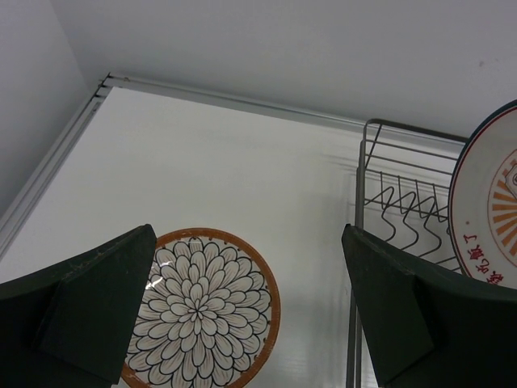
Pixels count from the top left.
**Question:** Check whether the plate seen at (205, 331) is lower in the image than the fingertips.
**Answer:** yes

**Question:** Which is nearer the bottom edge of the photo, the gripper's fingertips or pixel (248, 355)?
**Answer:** pixel (248, 355)

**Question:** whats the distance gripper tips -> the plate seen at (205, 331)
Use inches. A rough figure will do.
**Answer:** 11 in

